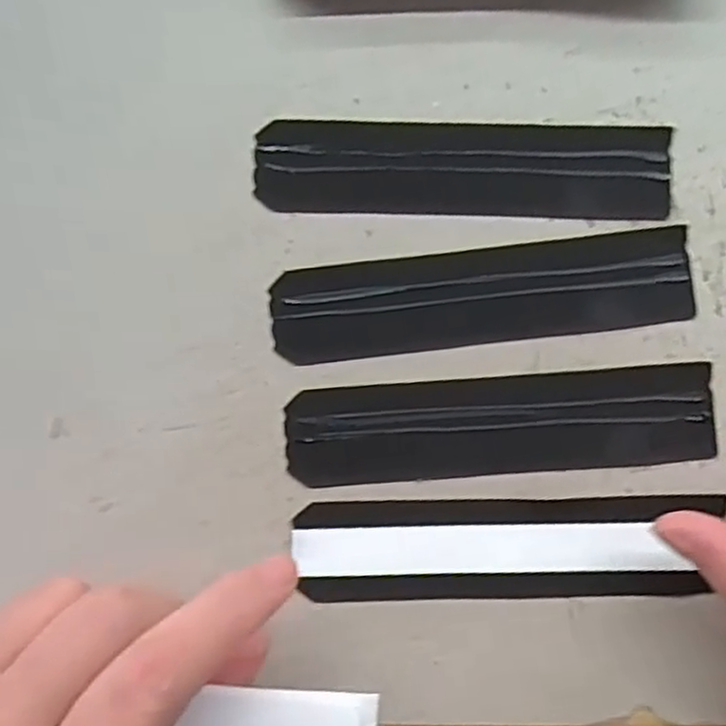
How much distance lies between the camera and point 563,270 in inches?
9.78

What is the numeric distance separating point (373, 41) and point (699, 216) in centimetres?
12.6

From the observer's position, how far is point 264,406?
0.244 metres

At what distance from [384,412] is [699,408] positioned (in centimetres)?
10.4

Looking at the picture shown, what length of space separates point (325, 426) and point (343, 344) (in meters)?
0.028

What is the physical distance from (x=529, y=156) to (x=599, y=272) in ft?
0.151

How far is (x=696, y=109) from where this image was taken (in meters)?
0.253

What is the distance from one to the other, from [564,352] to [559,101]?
8.7 centimetres

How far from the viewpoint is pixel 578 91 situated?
0.254 m

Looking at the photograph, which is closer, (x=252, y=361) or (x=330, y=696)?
(x=330, y=696)

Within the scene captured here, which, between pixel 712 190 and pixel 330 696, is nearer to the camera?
pixel 330 696

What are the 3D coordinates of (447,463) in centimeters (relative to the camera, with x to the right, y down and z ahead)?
(2.7, 3.3, 24.0)

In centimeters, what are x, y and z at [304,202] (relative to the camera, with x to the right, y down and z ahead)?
(-2.0, -5.4, 25.1)

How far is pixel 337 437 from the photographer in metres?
0.244

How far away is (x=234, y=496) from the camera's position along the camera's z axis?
23.8 cm

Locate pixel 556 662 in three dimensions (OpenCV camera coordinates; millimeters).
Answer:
(62, 96, 235)

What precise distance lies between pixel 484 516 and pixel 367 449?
4.4cm

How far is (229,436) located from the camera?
0.242 m

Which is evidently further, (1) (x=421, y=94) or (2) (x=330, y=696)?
(1) (x=421, y=94)

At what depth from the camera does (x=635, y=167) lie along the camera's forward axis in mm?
250

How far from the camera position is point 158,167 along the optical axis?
0.264 metres
